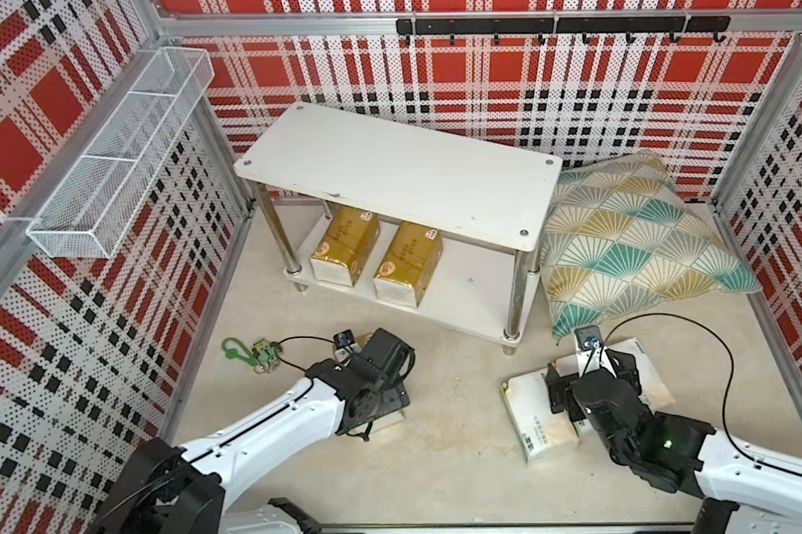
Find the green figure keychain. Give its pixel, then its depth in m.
(264, 356), 0.953 m
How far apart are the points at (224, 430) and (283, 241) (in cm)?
51.1
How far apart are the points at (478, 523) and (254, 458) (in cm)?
45.1
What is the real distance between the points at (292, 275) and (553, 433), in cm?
58.7
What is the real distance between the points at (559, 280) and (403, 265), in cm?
29.3
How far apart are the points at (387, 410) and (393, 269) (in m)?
0.261
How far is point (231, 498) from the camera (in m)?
0.454
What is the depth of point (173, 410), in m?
0.954
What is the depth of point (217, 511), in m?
0.422
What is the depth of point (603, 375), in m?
0.637
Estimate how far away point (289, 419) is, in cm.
53.0
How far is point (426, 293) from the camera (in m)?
0.984
